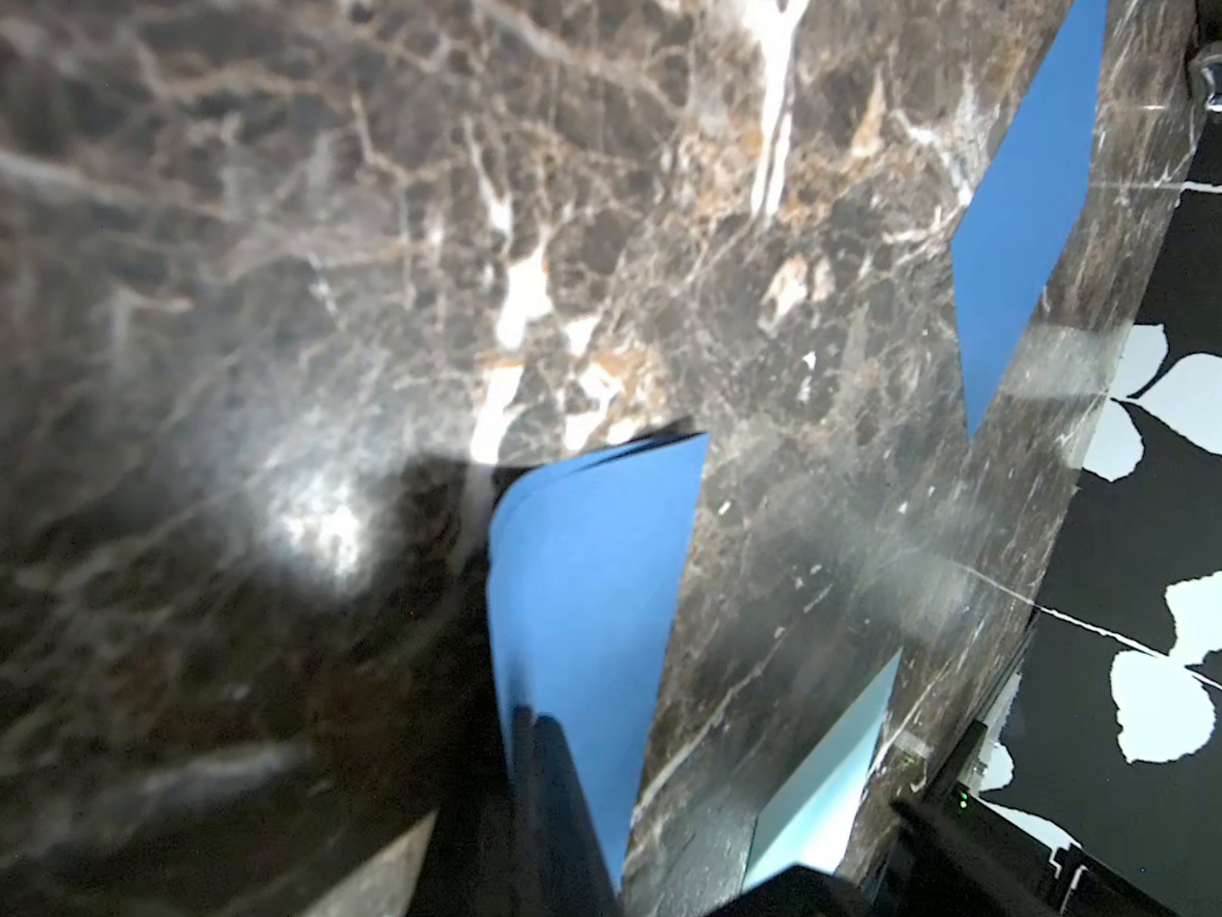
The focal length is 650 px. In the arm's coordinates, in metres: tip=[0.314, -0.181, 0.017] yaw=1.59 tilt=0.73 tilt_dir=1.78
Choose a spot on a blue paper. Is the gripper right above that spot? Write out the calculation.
Blue paper: at (592, 525)
Going straight down, the gripper lands at: (500, 722)
Error right in the image: about 0.016 m
Error up in the image: about 0.026 m
Image right, in the arm's axes = (cos(yaw), sin(yaw)) = (cos(1.59), sin(1.59)) = (-0.019, 1.000)
Image up, in the arm's axes = (-sin(yaw), cos(yaw)) = (-1.000, -0.019)
Move = error right * image right + error up * image up = 0.016 * (-0.019, 1.000) + 0.026 * (-1.000, -0.019) = (-0.026, 0.016) m
Goal = tip + move = (0.314, -0.181) + (-0.026, 0.016) = (0.288, -0.165) m
Distance to move = sqrt((-0.026)^2 + 0.016^2) = 0.031 m
Lined up (within 0.02 m)? 0.031 >= 0.02, so no
